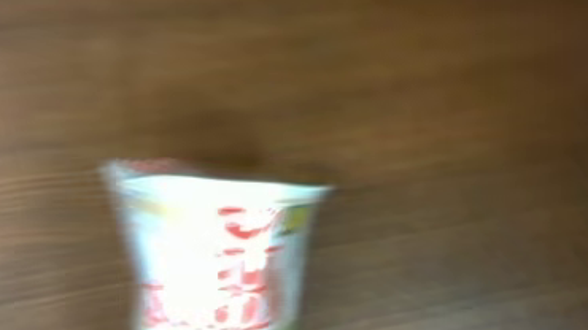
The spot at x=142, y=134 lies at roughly 26.3 cm from the camera.
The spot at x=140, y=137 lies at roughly 26.3 cm from the camera.
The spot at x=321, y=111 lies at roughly 28.7 cm from the camera.
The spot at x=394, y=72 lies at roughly 29.9 cm from the camera.
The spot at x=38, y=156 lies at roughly 25.0 cm from the camera.
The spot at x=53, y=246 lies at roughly 24.9 cm from the camera.
